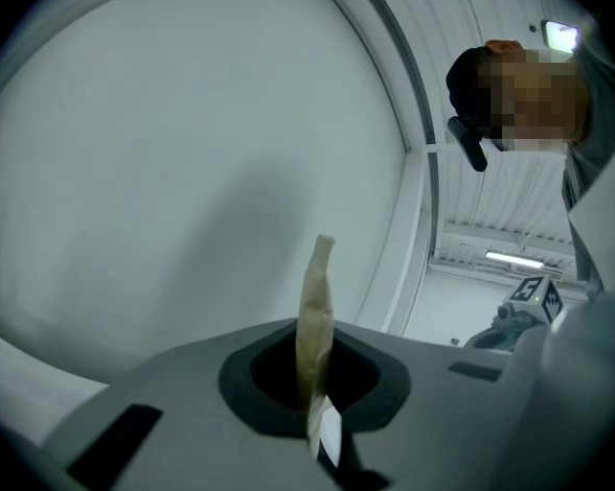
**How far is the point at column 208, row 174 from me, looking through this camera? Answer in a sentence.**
The range from the camera to the point at column 208, row 174 is 0.251 m.

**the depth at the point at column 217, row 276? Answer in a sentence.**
Relative to the camera, the point at column 217, row 276 sits at a depth of 0.298 m.

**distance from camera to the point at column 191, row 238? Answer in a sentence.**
Measured from the camera, the point at column 191, row 238 is 0.251 m away.

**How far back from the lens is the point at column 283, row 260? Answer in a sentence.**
The depth of the point at column 283, row 260 is 0.425 m.

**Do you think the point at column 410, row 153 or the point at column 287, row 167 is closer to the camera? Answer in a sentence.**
Weighing the point at column 410, row 153 against the point at column 287, row 167 for camera distance, the nearer is the point at column 287, row 167.

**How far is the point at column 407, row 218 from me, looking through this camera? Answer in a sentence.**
The point at column 407, row 218 is at a depth of 0.972 m.

